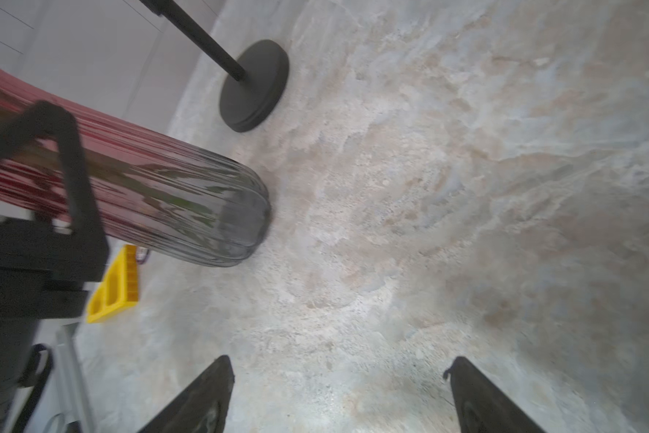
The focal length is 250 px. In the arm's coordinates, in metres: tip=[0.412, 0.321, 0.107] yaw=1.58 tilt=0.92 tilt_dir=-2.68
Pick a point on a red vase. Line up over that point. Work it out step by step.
Red vase: at (171, 199)
Going straight down, the gripper lands at: (407, 344)
Gap right in the picture ≈ -0.151 m
Gap up in the picture ≈ 0.094 m
Picture right, in the arm's axes = (cos(yaw), sin(yaw)) = (cos(1.58), sin(1.58)) = (-0.009, 1.000)
Picture up, in the arm's axes = (-sin(yaw), cos(yaw)) = (-1.000, -0.009)
Move = gap right × picture right + gap up × picture up = -0.151 × (-0.009, 1.000) + 0.094 × (-1.000, -0.009) = (-0.093, -0.152) m
New position = tip + move = (0.412, 0.321) + (-0.093, -0.152) = (0.319, 0.169) m
Length of the move = √((-0.093)² + (-0.152)²) = 0.178 m
Already lined up (within 0.02 m)? 0.178 ≥ 0.02, so no
